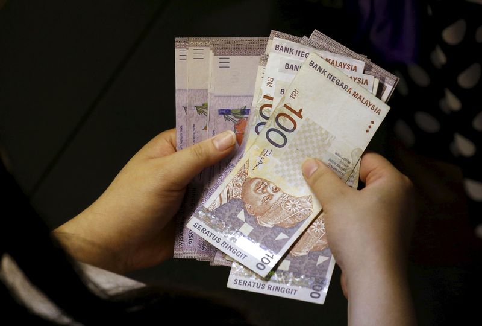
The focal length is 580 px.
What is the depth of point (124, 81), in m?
0.484
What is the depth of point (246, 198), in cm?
38.9
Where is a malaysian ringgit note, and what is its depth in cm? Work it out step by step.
Pixel: (279, 160)
Edge pixels: (225, 253), (352, 81)
Span in the image = √((352 − 225)² + (253 − 81)²) = 214 px
True span ≈ 14.0 cm
Depth = focal length × true span ÷ span in the image = 580 × 14.0 ÷ 214 = 37.9 cm
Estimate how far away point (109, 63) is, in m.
0.484
